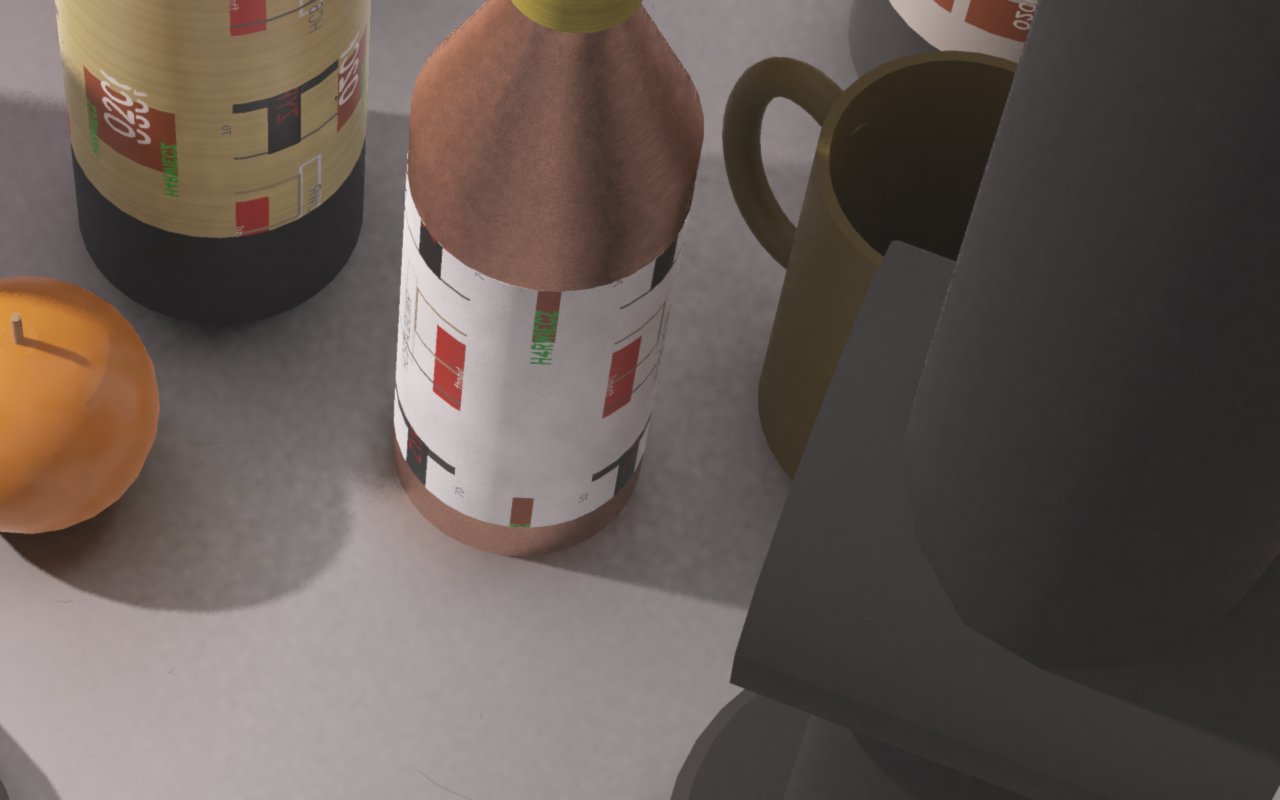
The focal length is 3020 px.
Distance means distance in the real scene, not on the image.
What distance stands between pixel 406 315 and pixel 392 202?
4.45 inches

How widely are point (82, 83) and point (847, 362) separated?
0.881 feet

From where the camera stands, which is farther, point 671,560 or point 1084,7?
point 671,560

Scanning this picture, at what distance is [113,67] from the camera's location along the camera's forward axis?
2.323 feet

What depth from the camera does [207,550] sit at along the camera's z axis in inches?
29.73

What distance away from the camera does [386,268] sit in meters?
0.805

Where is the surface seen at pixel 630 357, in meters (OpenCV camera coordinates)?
(-0.002, -0.010, 0.699)

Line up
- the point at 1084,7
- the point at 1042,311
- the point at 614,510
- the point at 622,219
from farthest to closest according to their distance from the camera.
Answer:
1. the point at 614,510
2. the point at 622,219
3. the point at 1042,311
4. the point at 1084,7

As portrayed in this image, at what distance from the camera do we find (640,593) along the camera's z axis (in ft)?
2.495

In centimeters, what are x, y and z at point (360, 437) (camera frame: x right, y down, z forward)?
(-7.2, 1.0, 77.7)

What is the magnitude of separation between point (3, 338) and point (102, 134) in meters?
0.058

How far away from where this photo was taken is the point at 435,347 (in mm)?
699

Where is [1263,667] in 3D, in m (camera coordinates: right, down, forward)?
(0.107, 0.046, 0.518)

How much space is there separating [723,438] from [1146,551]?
1.044 feet

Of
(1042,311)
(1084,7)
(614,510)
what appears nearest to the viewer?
(1084,7)

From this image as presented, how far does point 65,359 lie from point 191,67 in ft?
0.250

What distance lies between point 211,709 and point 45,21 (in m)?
0.217

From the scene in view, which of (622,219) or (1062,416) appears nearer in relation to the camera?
(1062,416)

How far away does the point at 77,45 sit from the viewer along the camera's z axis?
715 mm

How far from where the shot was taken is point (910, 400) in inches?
20.79

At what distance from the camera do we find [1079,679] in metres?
0.526

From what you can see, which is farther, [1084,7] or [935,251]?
[935,251]

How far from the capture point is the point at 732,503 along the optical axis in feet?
2.549
